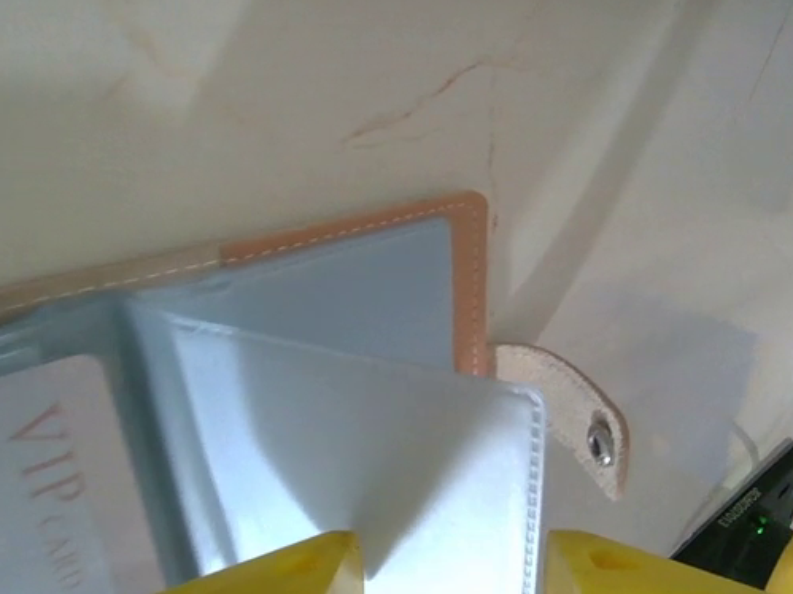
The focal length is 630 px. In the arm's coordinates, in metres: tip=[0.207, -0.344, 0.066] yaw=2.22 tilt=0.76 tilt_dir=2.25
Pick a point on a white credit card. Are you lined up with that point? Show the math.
White credit card: at (45, 548)
Where the gripper would land if lowered straight down: (453, 561)
Error right in the image ~ -0.045 m
Error up in the image ~ 0.007 m
Image right, in the arm's axes = (cos(yaw), sin(yaw)) = (cos(2.22), sin(2.22)) = (-0.605, 0.797)
Image up, in the arm's axes = (-sin(yaw), cos(yaw)) = (-0.797, -0.605)
Move = error right * image right + error up * image up = -0.045 * (-0.605, 0.797) + 0.007 * (-0.797, -0.605) = (0.022, -0.040) m
New position = tip + move = (0.207, -0.344) + (0.022, -0.040) = (0.229, -0.384) m
Distance to move = sqrt(0.022**2 + (-0.040)**2) = 0.046 m
Lined up (within 0.02 m)? 0.046 >= 0.02, so no
